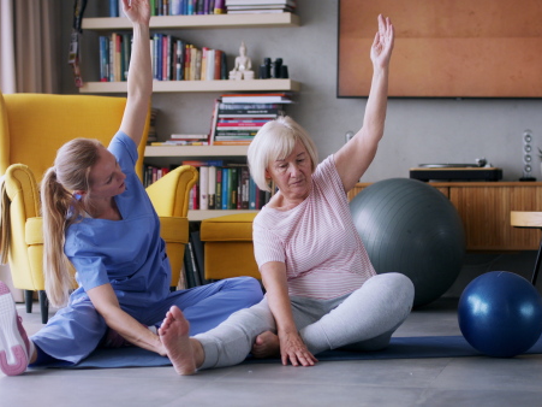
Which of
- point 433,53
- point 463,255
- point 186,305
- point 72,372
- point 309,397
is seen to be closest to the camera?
point 309,397

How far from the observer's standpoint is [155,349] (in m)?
2.41

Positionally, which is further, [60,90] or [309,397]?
[60,90]

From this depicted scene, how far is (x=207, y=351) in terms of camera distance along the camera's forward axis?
2285 millimetres

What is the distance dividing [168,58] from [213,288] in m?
2.38

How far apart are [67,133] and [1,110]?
0.34 metres

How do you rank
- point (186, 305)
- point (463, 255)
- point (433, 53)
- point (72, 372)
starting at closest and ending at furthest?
point (72, 372)
point (186, 305)
point (463, 255)
point (433, 53)

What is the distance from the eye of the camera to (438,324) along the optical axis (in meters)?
3.45

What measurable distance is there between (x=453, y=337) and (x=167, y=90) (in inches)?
99.7

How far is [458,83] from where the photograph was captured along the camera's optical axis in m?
4.65

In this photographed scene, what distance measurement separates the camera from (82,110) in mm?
4292

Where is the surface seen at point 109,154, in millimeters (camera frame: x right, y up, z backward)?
(-464, 140, -2492)

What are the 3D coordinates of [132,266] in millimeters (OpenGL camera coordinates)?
(-420, -192, -2625)

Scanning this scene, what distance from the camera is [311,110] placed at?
16.2ft

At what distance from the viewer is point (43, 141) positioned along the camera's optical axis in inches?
164

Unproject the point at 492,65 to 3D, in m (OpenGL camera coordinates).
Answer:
(1.20, 0.75, -4.62)

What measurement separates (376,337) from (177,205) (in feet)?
4.92

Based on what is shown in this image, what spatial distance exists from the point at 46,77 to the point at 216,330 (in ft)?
9.81

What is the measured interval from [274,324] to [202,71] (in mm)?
2697

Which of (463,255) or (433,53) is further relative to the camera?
(433,53)

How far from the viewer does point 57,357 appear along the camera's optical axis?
2435 millimetres

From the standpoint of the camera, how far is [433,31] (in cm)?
466

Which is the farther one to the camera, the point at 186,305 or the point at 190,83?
the point at 190,83
